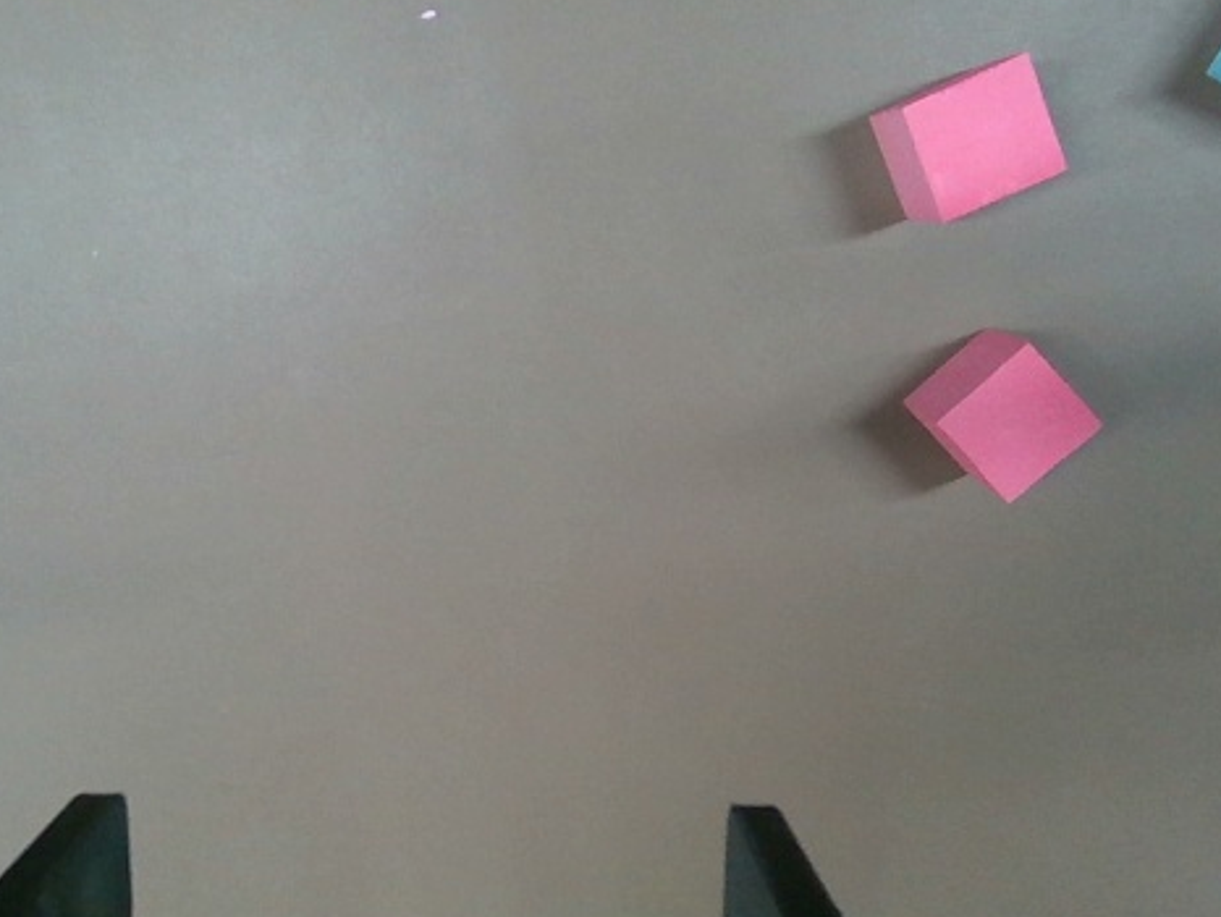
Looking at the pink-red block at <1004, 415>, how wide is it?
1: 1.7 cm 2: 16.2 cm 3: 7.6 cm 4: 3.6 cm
3: 7.6 cm

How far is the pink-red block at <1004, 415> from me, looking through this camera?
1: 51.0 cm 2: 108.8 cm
1: 51.0 cm

